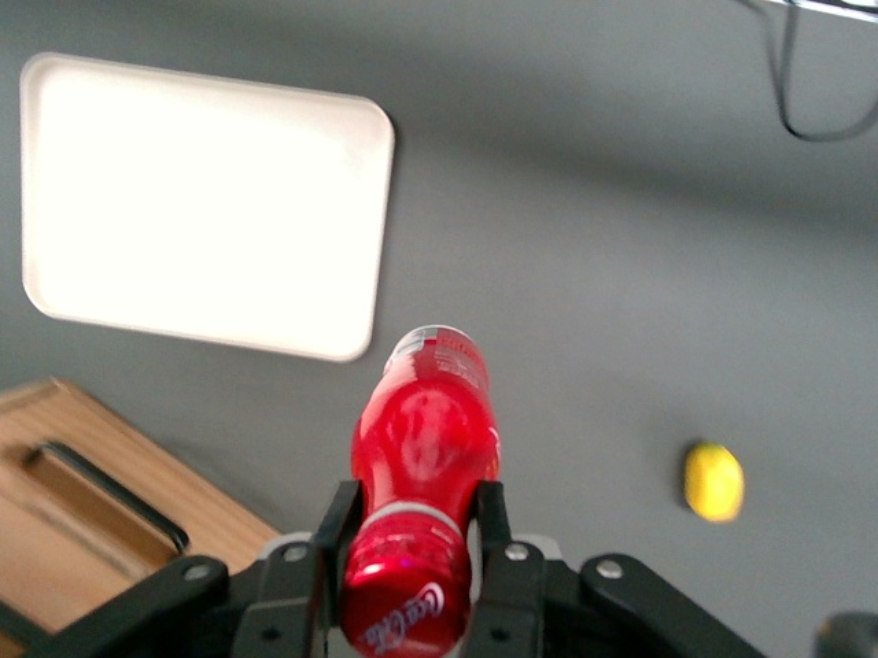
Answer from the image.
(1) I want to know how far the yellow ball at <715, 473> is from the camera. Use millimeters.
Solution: 546 mm
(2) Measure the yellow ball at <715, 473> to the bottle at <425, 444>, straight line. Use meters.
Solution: 0.500 m
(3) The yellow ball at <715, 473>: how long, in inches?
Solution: 3.3 in
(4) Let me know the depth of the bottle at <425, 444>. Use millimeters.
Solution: 153 mm
